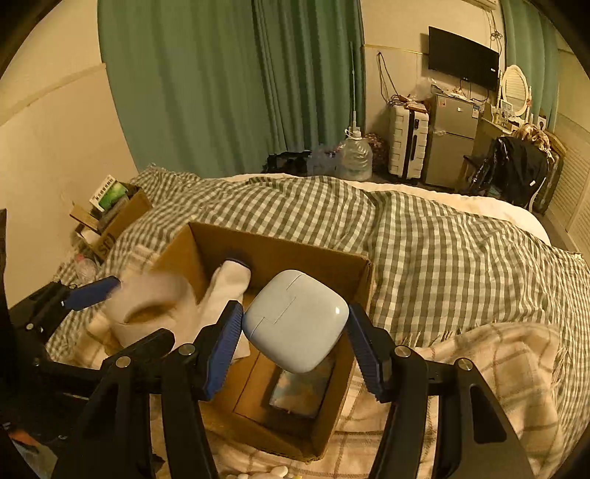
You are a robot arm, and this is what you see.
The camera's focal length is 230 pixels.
sensor-to-point 269,131 distance:
204.3 centimeters.
point 213,147 depth:
125.6 centimeters.
point 347,186 depth estimate:
45.4 centimeters.
